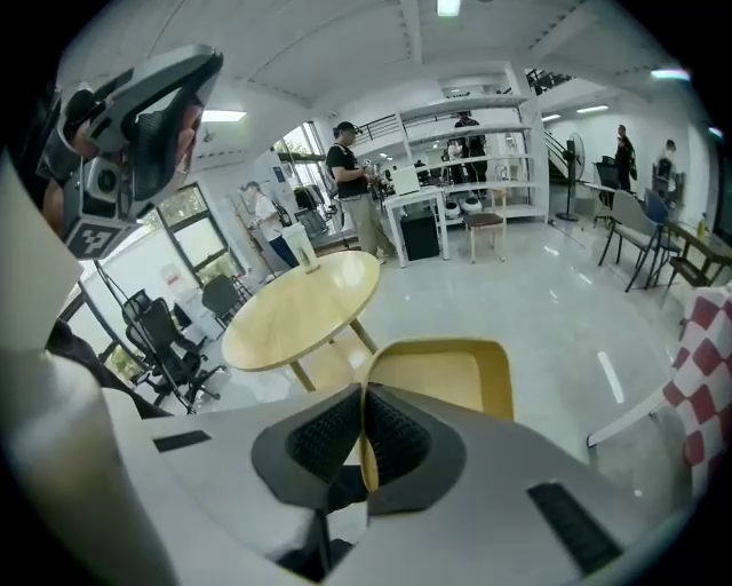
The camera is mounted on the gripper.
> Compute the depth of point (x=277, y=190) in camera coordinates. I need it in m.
about 3.682 meters
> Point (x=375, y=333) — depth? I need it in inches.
about 51.6 inches
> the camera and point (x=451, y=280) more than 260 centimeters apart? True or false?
false
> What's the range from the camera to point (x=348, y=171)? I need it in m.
about 1.526 meters
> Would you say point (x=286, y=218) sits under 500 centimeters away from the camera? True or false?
true
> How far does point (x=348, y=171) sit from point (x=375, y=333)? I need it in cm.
about 159.8 centimeters
